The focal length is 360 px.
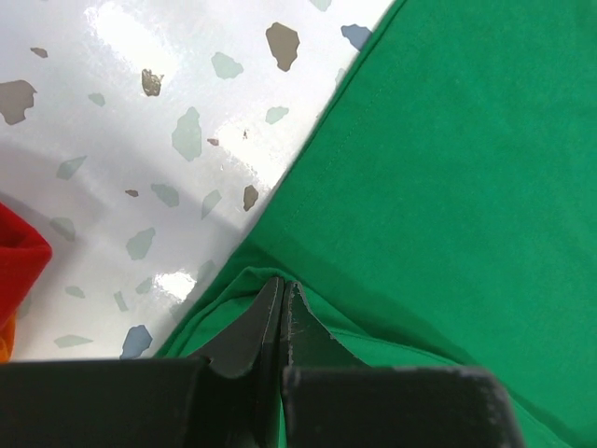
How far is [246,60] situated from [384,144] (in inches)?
3.18

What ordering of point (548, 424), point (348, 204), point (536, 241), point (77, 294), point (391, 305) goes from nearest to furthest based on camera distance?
point (77, 294), point (348, 204), point (391, 305), point (536, 241), point (548, 424)

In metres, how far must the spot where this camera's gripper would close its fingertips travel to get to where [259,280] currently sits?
0.039

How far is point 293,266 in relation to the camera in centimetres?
19.2

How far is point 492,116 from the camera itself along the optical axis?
209 millimetres

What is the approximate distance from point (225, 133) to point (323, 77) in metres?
0.054

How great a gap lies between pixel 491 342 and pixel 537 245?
77mm

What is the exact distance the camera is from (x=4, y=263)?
11.0 cm

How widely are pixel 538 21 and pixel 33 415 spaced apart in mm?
265

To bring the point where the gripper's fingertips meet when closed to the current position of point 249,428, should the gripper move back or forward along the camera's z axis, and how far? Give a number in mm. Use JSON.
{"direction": "back", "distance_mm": 91}

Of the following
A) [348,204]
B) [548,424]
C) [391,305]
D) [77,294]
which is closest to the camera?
[77,294]

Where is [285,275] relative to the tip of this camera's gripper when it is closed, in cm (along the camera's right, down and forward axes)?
(-0.2, 0.1, 4.3)

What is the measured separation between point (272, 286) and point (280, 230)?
0.056 m

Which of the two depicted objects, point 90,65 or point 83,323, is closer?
point 90,65

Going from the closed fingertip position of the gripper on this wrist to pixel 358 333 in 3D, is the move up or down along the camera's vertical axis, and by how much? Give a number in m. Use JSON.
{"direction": "down", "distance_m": 0.040}

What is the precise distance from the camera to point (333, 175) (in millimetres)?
186

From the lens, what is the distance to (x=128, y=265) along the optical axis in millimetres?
167

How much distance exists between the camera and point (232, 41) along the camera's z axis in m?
0.155

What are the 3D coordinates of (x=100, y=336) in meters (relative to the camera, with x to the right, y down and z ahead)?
(-0.097, 0.052, 0.171)

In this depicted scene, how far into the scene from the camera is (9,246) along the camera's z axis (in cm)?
12.4

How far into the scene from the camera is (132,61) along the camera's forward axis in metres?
0.145

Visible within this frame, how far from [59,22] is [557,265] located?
324mm

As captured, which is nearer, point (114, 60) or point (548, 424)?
point (114, 60)

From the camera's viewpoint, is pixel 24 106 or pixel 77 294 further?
pixel 77 294

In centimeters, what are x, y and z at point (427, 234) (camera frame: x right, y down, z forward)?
(7.4, 0.5, 21.7)

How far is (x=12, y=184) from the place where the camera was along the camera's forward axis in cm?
14.3

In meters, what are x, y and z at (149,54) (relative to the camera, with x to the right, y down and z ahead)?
(-0.063, -0.070, 0.147)
